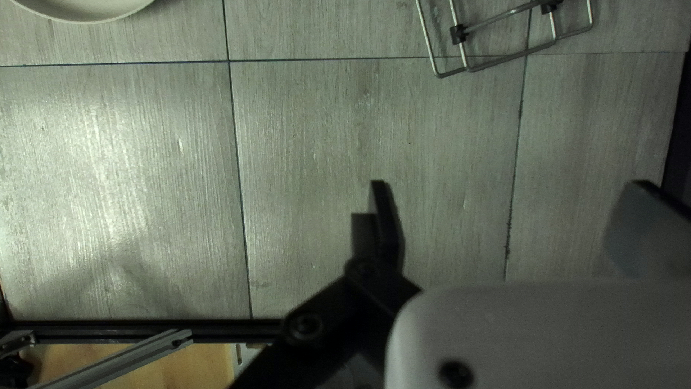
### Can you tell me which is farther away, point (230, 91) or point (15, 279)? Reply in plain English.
Measured from the camera, the farther of point (230, 91) and point (15, 279) is point (15, 279).

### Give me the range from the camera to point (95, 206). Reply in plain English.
The camera sees point (95, 206) at a depth of 455 mm.

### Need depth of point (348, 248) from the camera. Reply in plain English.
The distance between the camera and point (348, 248) comes out to 461 mm.

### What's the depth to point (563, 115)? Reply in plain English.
Measured from the camera, point (563, 115) is 414 mm away.

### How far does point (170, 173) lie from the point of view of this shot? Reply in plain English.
The distance from the camera to point (170, 173) is 442 mm.

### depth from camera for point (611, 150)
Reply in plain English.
Point (611, 150) appears at a camera distance of 422 mm.

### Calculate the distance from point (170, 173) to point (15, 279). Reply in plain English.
Straight-line distance, point (170, 173) to point (15, 279): 253 mm.

